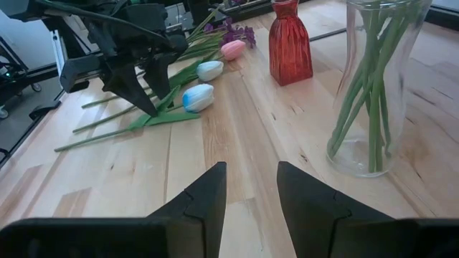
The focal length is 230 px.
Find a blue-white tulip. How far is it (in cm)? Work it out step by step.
Position in the image: (198, 95)
Edge pixels: (182, 98), (213, 98)
Size in pixels = 213 - 182 = 31 px
Physical size: about 4.5 cm
Distance from the camera = focal length * physical size / size in pixels = 230 * 4.5 / 31 = 33.4 cm
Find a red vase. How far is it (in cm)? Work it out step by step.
Position in the image: (290, 64)
Edge pixels: (269, 43), (308, 42)
Size in pixels = sqrt((308 - 269)^2 + (43 - 42)^2) = 39 px
Physical size: about 5.4 cm
Distance from the camera = focal length * physical size / size in pixels = 230 * 5.4 / 39 = 31.8 cm
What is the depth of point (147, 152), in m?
0.299
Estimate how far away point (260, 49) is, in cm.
46.1
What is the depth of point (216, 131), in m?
0.299
